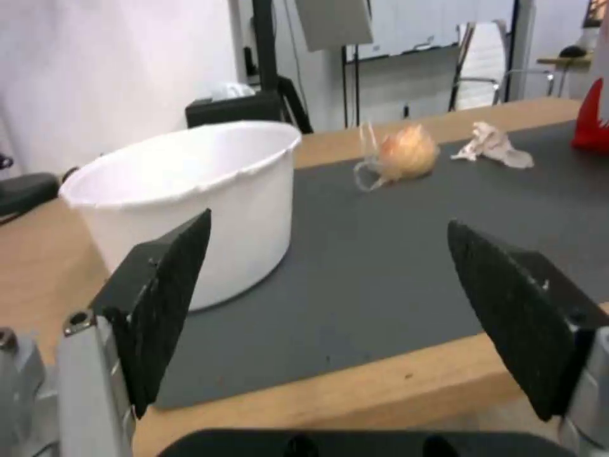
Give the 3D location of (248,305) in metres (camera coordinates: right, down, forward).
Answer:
(-0.050, 0.051, 0.273)

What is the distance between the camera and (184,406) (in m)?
0.204

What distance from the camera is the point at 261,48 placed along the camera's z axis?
2.827 ft

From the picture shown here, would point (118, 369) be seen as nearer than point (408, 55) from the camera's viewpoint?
Yes

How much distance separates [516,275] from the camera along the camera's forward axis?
0.284 ft

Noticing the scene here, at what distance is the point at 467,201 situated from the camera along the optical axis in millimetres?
393

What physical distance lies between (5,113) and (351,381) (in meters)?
0.916

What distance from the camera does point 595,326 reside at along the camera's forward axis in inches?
2.73

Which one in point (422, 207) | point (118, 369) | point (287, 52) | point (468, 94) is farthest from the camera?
point (287, 52)

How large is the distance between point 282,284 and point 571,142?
0.554 m

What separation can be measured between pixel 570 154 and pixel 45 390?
2.145ft

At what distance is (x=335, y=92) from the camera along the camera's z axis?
3025 millimetres

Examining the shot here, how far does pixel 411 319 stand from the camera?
0.244m

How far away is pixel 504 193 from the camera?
0.403 m

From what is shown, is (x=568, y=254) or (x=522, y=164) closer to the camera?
(x=568, y=254)

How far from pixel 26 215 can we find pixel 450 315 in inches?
26.30

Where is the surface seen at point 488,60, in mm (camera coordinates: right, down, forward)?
(1456, -1004, 2433)

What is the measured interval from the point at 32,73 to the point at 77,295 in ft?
2.012

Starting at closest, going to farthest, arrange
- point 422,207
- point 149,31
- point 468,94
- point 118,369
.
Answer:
point 118,369
point 422,207
point 149,31
point 468,94

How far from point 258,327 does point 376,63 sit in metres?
3.119

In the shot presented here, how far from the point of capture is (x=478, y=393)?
20.5 centimetres

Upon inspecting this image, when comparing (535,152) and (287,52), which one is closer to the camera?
(535,152)

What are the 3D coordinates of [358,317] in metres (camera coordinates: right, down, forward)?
(0.044, 0.054, 0.251)
